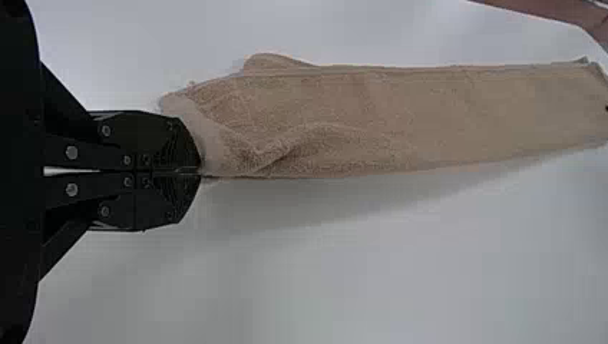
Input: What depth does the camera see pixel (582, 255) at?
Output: 402 millimeters
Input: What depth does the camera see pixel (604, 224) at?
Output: 442 millimeters
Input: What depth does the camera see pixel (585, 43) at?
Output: 707 millimeters
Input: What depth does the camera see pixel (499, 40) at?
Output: 578 millimeters
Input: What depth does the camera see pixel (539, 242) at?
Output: 391 millimeters
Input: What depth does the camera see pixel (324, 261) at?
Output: 302 millimeters
